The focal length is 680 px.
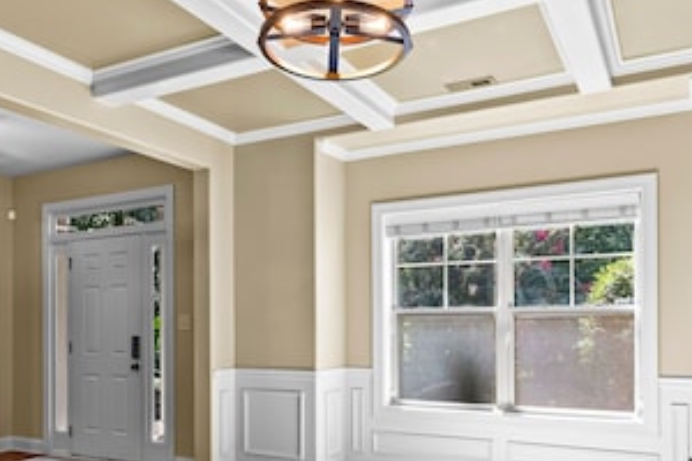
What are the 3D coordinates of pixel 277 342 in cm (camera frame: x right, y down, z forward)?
(-53, 88, 517)

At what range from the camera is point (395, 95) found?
176 inches

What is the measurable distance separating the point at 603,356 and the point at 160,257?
11.9ft

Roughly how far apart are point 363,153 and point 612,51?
7.04 feet

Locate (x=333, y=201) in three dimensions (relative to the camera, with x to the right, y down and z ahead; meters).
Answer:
(-0.11, -0.20, 5.43)

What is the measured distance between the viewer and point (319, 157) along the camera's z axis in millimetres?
5235

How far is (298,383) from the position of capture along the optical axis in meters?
5.03

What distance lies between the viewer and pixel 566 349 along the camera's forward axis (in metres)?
4.82

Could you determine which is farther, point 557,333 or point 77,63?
point 557,333

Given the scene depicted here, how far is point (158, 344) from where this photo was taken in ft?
18.9

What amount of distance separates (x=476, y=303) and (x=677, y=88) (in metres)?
1.90

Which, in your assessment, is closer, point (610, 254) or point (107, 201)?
point (610, 254)

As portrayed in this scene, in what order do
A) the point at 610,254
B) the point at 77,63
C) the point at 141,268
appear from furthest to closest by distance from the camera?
the point at 141,268 > the point at 610,254 > the point at 77,63

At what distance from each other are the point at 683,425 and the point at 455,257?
1.94m

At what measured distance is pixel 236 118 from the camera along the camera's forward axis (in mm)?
4992

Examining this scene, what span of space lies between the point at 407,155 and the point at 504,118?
860mm

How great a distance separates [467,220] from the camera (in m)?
5.18

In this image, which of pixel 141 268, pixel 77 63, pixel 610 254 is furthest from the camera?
pixel 141 268

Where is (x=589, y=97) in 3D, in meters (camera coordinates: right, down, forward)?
(1.48, -0.78, 4.41)

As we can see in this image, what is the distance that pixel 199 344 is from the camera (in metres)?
5.19

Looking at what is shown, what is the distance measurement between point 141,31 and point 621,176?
10.2ft

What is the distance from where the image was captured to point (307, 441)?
4.94m

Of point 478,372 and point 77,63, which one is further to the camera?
point 478,372
